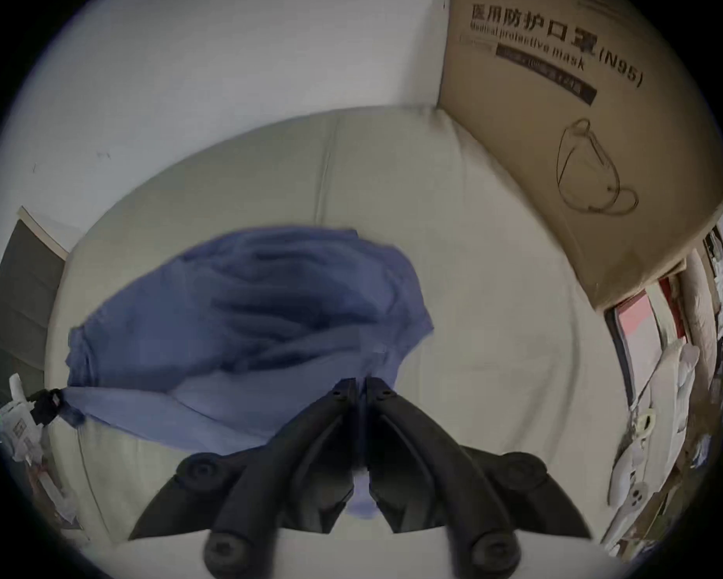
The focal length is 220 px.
(1) Which of these two is further from the camera: the point at (526, 148), the point at (430, 264)?
Solution: point at (526, 148)
(2) Which of these two is further from the camera: the point at (434, 319), the point at (494, 229)?
Solution: point at (494, 229)
(3) Which of these two is further from the camera: the point at (293, 294), the point at (403, 179)?
Solution: point at (403, 179)
(4) Find the depth of the point at (499, 273). [cm] Number only.
Solution: 20.0
(5) How far is the point at (499, 273) away from the point at (526, 148), in cm? Number only.
Solution: 24.0
(6) Give an estimate of the distance between the point at (403, 179) and the point at (494, 229). [cm] Number only.
Solution: 12.8
